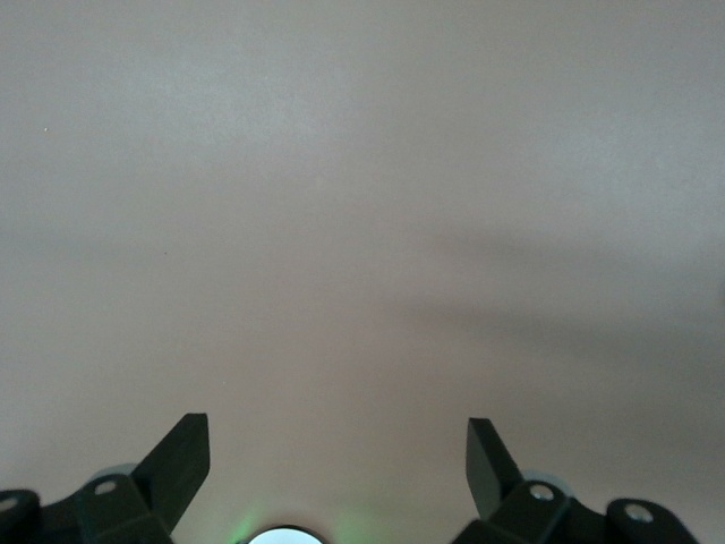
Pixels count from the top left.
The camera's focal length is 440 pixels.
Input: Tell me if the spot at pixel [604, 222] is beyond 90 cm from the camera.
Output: no
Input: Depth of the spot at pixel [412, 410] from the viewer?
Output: roughly 61.9 cm
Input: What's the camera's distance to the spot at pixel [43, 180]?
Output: roughly 56.0 cm
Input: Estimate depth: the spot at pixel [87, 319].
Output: roughly 60.3 cm
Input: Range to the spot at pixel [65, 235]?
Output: roughly 57.6 cm
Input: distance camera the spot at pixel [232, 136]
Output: roughly 54.0 cm
